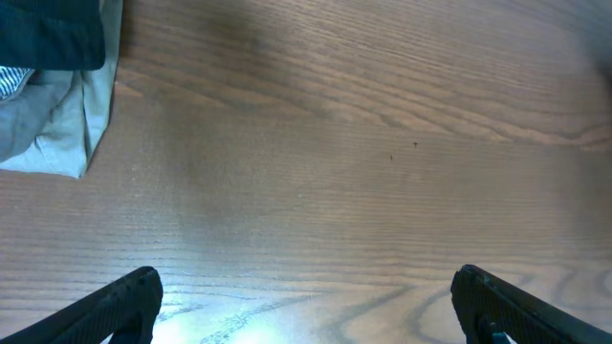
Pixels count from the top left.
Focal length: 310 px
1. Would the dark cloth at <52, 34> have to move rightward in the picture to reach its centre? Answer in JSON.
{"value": "yes"}
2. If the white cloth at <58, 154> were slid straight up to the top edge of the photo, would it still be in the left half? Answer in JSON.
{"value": "yes"}
